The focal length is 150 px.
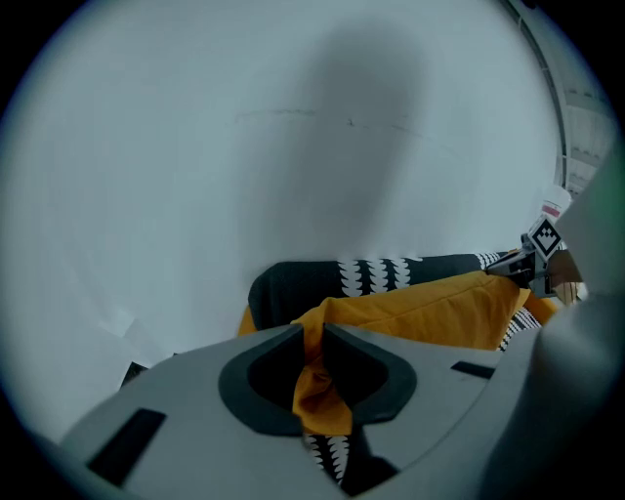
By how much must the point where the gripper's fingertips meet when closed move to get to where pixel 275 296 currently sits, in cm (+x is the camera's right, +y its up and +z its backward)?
(-7.4, -3.5, -15.9)

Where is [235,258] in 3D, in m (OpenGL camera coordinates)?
(-0.152, -0.017, -0.282)

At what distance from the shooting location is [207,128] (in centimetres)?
16.8

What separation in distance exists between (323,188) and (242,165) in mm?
144

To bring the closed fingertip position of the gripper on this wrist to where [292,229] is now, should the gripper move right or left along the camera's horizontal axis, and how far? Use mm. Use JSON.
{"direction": "left", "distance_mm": 42}

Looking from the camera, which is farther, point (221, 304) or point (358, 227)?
point (221, 304)

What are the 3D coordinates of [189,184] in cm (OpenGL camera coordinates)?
(-21.0, 11.5, -20.2)

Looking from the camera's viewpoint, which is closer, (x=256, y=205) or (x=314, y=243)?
(x=256, y=205)

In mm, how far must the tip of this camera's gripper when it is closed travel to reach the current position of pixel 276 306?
181

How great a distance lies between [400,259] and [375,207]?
0.156 meters

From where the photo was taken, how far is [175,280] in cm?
27.6

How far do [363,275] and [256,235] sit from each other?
0.230 meters

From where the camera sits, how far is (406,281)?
309mm

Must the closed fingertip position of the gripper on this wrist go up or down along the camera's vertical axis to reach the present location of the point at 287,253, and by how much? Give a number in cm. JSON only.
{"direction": "up", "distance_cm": 4.7}

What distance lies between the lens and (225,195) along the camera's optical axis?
227 mm

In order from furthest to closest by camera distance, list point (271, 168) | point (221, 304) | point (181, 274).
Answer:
1. point (221, 304)
2. point (181, 274)
3. point (271, 168)

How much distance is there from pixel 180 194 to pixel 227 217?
100mm

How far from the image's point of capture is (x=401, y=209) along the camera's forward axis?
287mm

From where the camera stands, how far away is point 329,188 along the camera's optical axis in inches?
9.89

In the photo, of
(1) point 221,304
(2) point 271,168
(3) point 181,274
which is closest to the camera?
(2) point 271,168

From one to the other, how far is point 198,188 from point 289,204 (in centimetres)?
16.5

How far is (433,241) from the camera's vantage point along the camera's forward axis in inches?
13.49

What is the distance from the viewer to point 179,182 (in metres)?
0.195

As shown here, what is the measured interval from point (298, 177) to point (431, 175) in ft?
0.972

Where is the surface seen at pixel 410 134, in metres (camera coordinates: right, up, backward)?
(0.199, 0.230, -0.215)

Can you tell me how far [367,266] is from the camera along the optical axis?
1.012 feet
